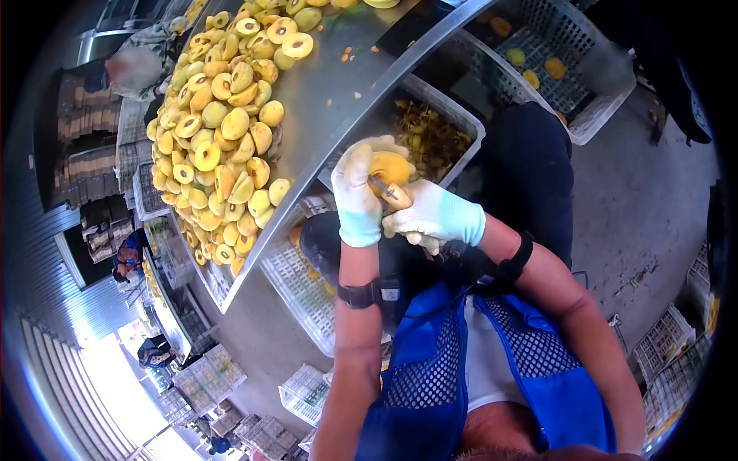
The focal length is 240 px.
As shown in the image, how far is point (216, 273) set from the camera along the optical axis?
808 millimetres

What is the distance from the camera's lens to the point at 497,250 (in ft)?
0.886

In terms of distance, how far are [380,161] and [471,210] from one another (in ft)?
0.416

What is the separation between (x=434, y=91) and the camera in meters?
0.414

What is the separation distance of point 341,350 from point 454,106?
1.667 ft

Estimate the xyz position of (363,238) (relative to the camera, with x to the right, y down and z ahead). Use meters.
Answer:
(-0.005, 0.000, 0.313)

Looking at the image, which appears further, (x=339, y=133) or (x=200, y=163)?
(x=200, y=163)

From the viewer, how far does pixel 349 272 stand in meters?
0.339

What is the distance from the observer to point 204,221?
0.532 meters

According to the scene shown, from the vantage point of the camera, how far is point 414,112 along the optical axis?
678 mm

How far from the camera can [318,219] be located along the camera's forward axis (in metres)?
0.456

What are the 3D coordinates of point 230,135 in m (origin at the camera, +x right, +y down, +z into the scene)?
(-0.295, -0.223, 0.412)

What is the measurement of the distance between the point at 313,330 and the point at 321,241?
544mm

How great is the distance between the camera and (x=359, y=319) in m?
0.347

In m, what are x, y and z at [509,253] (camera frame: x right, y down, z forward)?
(0.183, 0.019, 0.263)

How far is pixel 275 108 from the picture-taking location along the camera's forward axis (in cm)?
44.2

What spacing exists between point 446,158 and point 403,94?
0.271m

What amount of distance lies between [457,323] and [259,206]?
473 mm

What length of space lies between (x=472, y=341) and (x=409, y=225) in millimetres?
172
